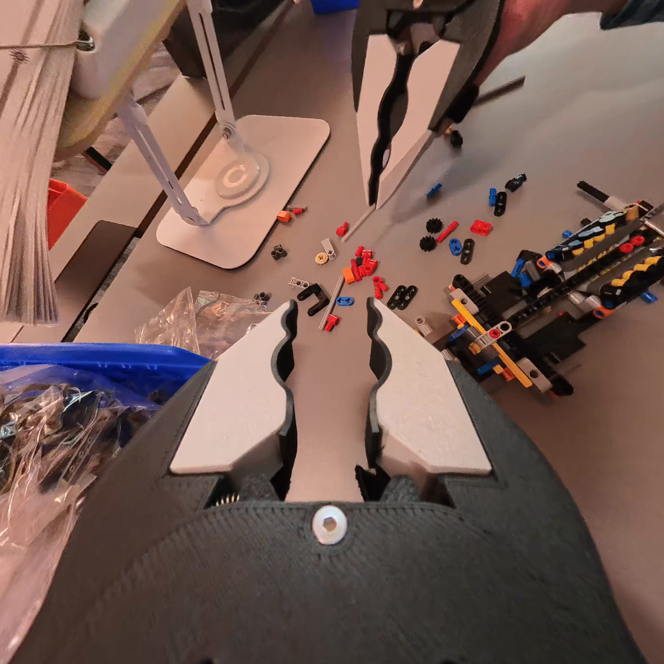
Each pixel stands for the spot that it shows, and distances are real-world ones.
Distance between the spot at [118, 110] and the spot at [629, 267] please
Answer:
0.375 metres or so.
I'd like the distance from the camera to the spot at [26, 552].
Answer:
Roughly 0.141 metres.
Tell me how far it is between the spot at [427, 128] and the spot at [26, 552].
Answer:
Around 0.332 metres.
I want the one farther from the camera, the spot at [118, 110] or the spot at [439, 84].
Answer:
It would be the spot at [118, 110].
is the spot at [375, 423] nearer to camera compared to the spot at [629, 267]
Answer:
yes
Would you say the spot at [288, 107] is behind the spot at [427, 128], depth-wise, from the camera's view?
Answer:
yes
